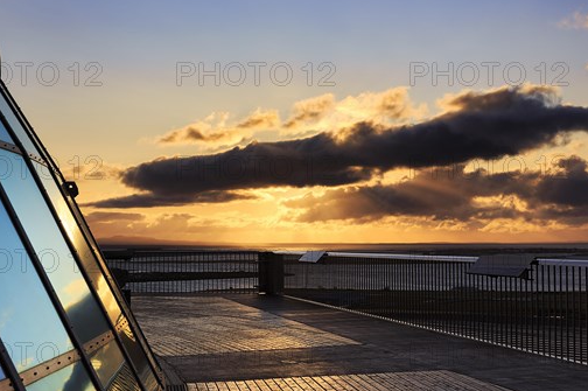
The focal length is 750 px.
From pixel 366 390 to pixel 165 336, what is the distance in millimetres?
6340

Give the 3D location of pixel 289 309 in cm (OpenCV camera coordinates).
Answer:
(-11, 298, 1956)

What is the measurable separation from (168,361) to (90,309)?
238 inches

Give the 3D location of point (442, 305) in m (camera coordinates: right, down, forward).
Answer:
(3.13, 2.31, 15.85)

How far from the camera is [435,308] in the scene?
622 inches

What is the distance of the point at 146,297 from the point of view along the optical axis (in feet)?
80.1

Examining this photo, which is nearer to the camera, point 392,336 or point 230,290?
point 392,336

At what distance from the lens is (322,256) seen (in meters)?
20.6

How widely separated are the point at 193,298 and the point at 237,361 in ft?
42.4

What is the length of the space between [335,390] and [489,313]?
236 inches

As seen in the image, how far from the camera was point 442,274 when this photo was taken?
1543 cm

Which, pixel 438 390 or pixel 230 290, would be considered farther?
pixel 230 290

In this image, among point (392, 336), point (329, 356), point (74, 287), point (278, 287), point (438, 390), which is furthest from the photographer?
point (278, 287)

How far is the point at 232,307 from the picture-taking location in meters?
20.5

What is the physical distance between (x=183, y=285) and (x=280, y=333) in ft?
117

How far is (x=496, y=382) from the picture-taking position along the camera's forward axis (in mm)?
9704

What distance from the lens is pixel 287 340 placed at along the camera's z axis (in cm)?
1364

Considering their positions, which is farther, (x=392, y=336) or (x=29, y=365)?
(x=392, y=336)

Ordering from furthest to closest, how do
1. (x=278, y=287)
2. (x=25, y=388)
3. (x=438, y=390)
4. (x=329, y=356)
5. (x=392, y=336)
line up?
(x=278, y=287)
(x=392, y=336)
(x=329, y=356)
(x=438, y=390)
(x=25, y=388)

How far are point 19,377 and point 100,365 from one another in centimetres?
138

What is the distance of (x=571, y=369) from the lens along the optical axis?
35.0 ft

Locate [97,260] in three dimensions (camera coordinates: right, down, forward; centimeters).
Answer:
(-182, 61, 697)

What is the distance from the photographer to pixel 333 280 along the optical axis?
2104 cm
